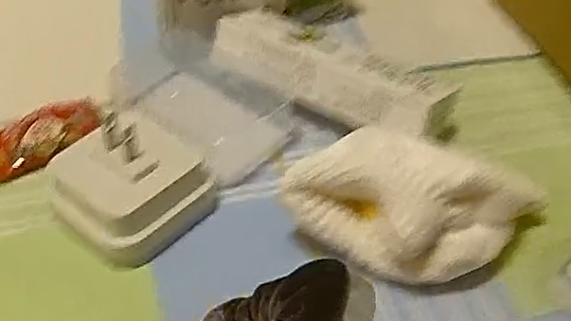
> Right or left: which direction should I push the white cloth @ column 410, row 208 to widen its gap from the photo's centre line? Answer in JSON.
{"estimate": "right"}
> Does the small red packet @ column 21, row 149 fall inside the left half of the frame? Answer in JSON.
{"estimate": "yes"}
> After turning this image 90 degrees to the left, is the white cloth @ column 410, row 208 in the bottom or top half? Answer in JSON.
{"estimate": "top"}
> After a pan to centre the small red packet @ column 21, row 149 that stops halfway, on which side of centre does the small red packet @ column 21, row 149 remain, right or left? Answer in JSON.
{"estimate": "left"}
